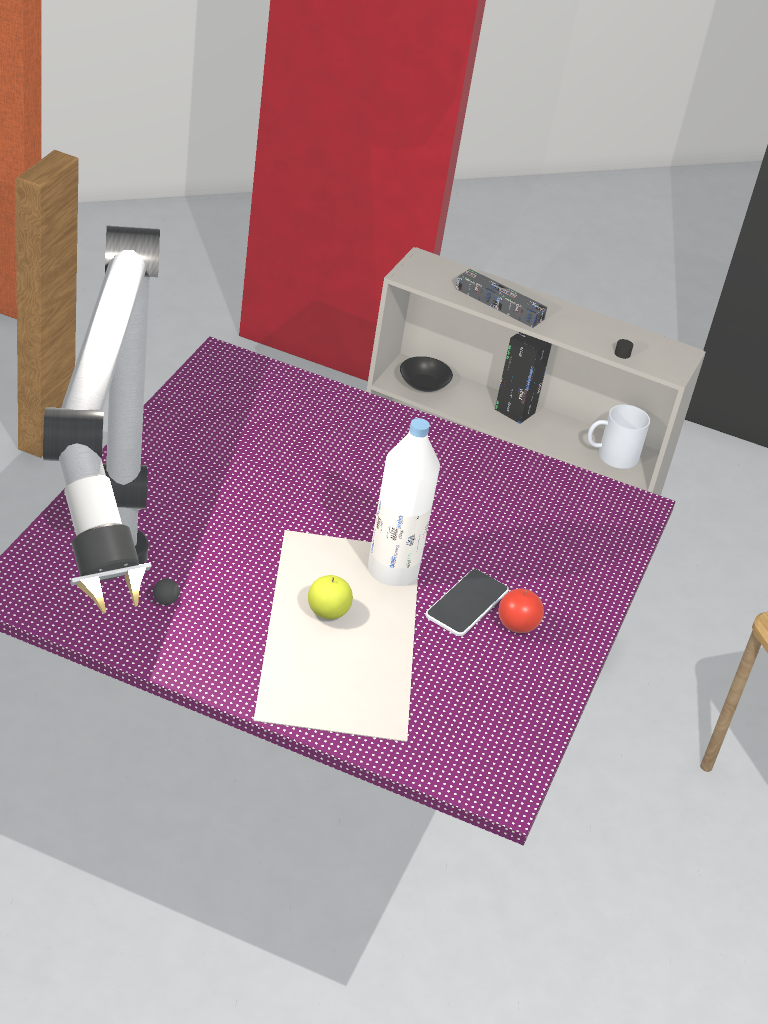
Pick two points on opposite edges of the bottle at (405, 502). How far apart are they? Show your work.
Actual span ≈ 8.6 cm
Edges: (379, 497), (431, 507)
Span in pixels = √((431 - 379)² + (507 - 497)²) = 53 px
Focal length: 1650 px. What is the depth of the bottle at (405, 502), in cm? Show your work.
Depth = focal length · actual span / span in pixels = 1650 · 8.6 / 53 = 267.7 cm
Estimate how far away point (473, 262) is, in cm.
527.6
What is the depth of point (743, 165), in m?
6.057
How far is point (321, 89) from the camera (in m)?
4.219
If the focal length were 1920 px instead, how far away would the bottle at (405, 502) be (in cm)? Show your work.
Depth = focal length · actual span / span in pixels = 1920 · 8.6 / 53 = 311.5 cm
